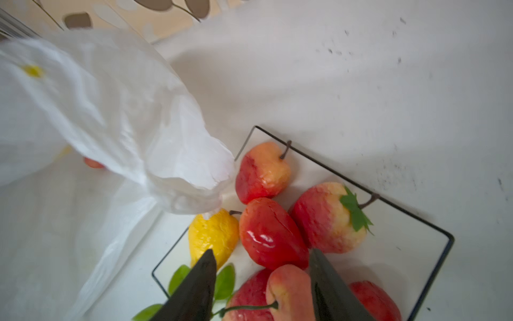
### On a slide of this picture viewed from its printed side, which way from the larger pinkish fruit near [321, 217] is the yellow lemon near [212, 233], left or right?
left

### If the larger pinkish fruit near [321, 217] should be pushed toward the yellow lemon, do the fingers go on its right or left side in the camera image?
right

